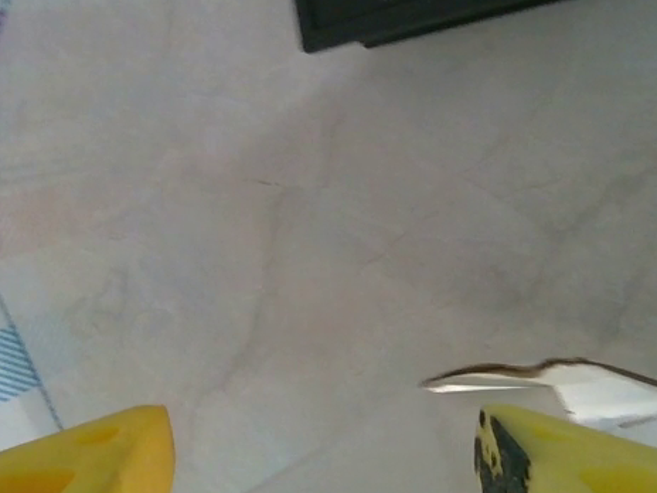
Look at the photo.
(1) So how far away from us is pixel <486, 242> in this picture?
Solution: About 23.2 cm from the camera.
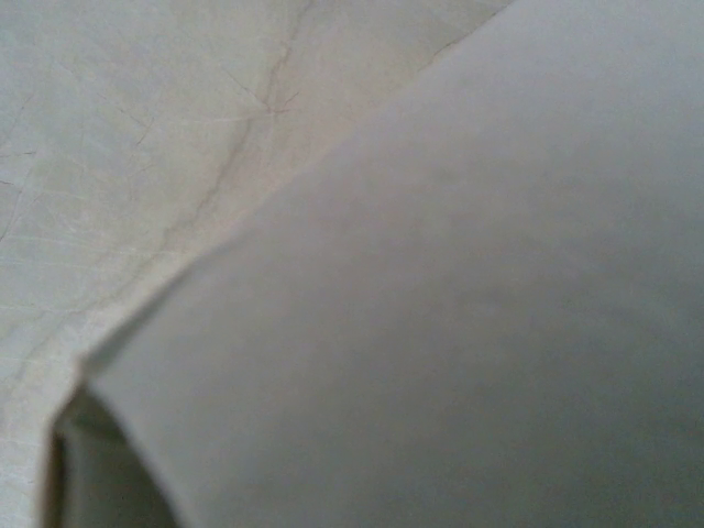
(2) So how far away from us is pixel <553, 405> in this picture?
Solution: About 16.4 cm from the camera.
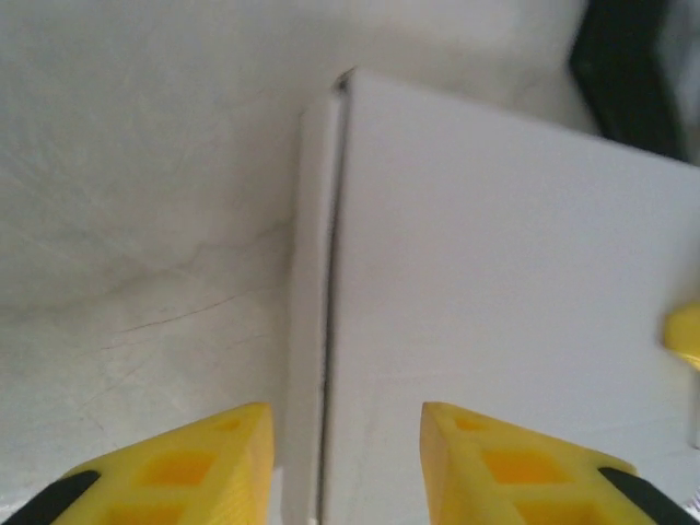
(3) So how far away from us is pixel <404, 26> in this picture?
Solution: About 16.0 cm from the camera.
